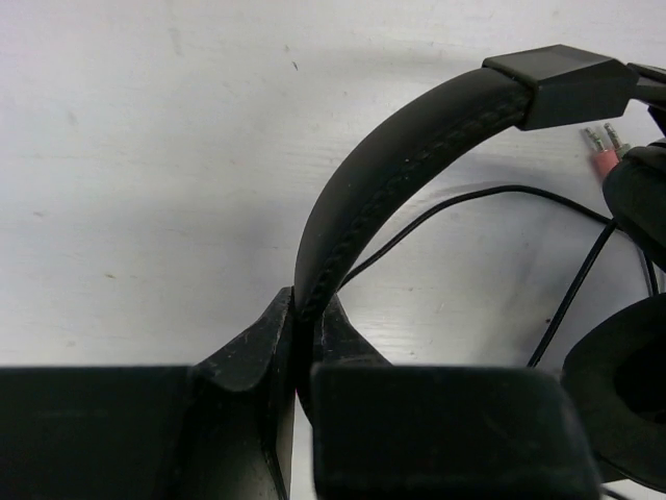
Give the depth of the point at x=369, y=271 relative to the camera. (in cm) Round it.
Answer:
21 cm.
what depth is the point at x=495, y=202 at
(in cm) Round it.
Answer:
21 cm.
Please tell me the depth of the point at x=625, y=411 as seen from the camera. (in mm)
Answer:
159 mm.
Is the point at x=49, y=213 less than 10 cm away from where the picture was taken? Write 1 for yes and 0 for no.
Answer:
0
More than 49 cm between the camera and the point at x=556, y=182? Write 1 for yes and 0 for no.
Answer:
0
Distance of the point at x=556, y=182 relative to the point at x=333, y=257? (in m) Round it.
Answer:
0.17 m.
